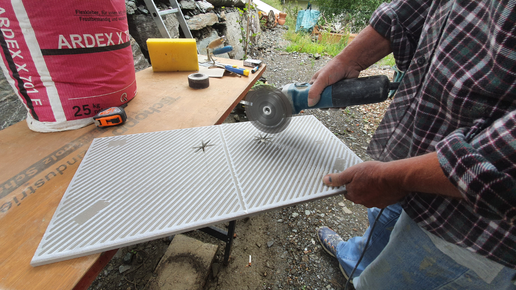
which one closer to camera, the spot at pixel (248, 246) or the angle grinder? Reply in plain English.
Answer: The angle grinder is closer to the camera.
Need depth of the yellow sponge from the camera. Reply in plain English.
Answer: 92.3 cm, roughly.
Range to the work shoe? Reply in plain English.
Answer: The work shoe sits about 83.8 cm away.
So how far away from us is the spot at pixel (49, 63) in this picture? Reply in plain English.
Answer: About 56.1 cm from the camera.
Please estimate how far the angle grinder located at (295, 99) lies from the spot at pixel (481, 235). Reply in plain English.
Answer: Somewhere around 40.8 cm.
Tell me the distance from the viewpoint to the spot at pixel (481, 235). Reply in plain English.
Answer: 40.6 cm, roughly.
